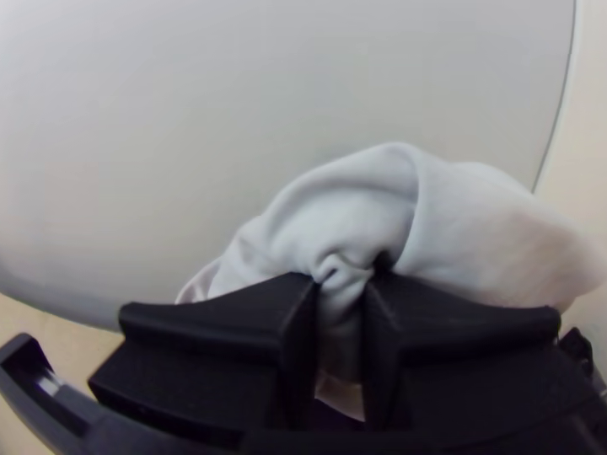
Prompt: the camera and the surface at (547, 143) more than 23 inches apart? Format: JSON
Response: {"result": false}

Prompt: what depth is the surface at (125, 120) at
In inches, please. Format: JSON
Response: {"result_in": 12.3}

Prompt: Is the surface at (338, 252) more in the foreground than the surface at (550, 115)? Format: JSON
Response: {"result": true}

